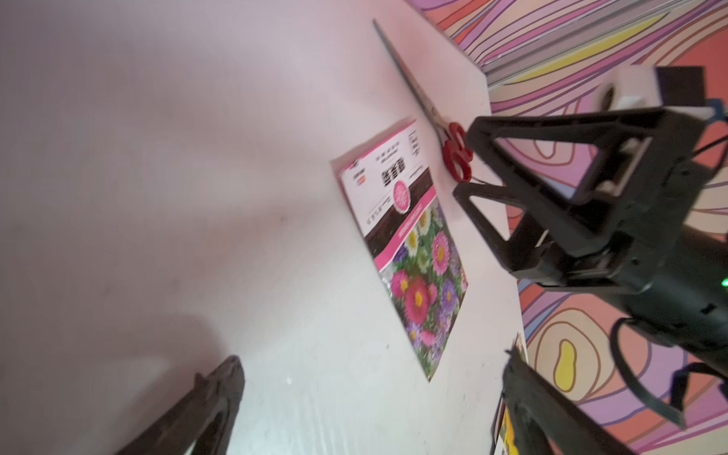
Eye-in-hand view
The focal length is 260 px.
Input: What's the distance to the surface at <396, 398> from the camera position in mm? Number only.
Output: 177
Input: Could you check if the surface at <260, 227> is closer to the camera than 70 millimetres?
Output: no
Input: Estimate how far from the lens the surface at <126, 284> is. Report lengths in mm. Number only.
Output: 84
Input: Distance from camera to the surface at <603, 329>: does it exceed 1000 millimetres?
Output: no
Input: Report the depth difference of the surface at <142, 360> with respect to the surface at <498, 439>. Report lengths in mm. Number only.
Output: -211
